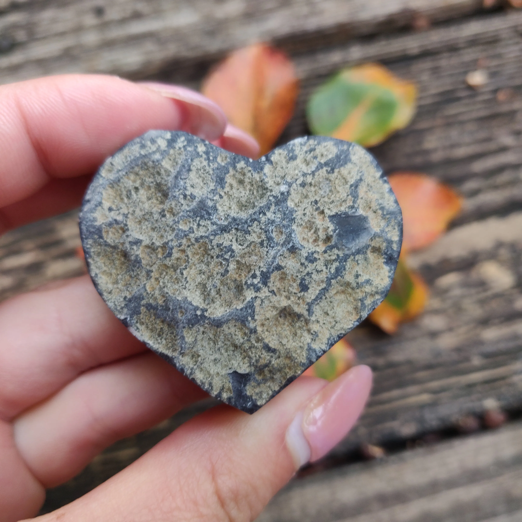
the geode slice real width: 5.4 cm.
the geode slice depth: 12.1 cm.
